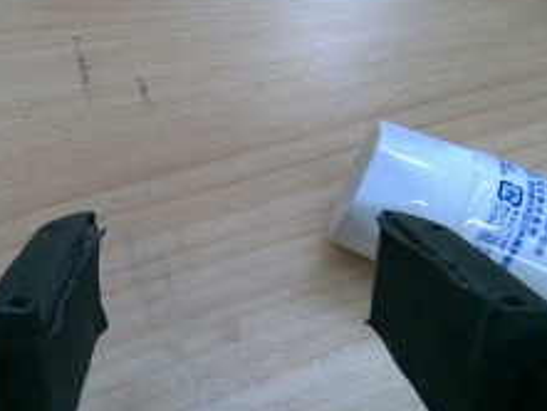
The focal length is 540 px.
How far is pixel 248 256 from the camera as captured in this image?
0.17 m

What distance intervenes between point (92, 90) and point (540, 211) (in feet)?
0.50

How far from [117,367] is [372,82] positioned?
14.5cm

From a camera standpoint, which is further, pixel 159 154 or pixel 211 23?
pixel 211 23

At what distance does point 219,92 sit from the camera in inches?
8.09

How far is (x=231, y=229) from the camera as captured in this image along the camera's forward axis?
0.17 meters

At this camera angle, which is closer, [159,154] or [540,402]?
[540,402]

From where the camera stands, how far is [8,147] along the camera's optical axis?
17.8 centimetres

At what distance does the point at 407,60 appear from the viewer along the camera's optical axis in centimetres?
23.0

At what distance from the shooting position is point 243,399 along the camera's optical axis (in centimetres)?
14.1

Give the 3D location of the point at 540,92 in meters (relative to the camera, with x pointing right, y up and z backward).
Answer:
(0.101, 0.043, -0.228)

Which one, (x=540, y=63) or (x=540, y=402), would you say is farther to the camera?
(x=540, y=63)

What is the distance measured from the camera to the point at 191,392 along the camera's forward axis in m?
0.14

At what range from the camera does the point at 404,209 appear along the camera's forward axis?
0.468ft

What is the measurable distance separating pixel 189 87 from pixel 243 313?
9.4cm

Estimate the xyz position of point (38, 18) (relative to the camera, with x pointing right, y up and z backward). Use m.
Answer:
(-0.100, 0.080, -0.218)

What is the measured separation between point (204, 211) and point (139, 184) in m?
0.02
